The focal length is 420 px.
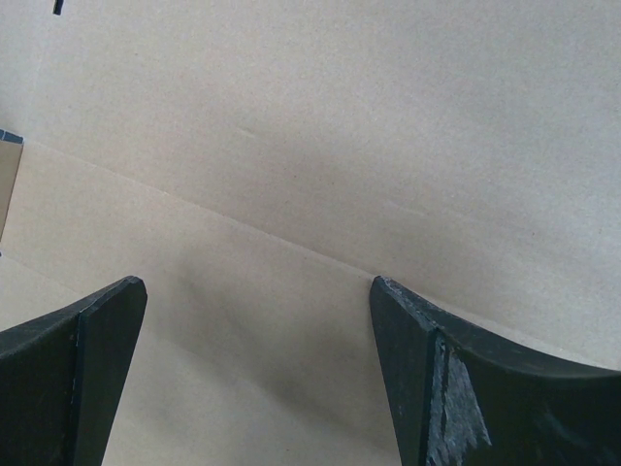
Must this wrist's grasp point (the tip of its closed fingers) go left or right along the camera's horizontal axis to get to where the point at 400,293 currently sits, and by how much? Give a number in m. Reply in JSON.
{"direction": "right", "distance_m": 0.046}

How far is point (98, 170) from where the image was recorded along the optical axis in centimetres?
18.5

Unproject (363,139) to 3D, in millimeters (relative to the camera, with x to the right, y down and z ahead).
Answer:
(19, -34, 157)

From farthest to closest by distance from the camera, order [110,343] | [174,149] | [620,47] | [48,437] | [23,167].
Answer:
[23,167]
[174,149]
[620,47]
[110,343]
[48,437]

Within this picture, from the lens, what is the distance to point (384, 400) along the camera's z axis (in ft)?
0.513

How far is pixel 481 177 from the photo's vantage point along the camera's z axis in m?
0.148

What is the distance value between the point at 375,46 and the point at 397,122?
0.029 m

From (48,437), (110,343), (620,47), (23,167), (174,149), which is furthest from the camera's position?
(23,167)

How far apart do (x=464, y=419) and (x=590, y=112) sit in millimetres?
112

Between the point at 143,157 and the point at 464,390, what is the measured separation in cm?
15.4

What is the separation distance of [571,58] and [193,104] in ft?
0.446

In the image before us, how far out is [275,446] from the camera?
16.7 centimetres

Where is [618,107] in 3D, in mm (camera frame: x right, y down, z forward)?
(96, -39, 139)

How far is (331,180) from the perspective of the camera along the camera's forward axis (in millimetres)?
160

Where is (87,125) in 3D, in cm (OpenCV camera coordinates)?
(-10.2, -4.9, 18.5)

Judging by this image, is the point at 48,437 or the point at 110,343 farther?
the point at 110,343

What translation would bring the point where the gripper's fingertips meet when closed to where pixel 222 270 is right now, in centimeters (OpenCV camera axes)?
(-1.6, -0.4, 2.3)

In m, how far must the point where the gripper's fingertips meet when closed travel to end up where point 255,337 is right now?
0.030

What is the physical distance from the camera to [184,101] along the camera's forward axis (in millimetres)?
173

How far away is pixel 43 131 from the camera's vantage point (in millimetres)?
192

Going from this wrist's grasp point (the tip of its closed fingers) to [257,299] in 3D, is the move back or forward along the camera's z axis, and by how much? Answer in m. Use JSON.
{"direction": "forward", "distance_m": 0.019}

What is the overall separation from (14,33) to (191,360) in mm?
181

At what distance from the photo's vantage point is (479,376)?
7.5 centimetres

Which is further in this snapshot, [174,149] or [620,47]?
[174,149]

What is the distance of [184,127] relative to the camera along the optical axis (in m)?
0.174

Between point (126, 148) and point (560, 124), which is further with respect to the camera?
point (126, 148)

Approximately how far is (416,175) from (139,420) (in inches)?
6.22
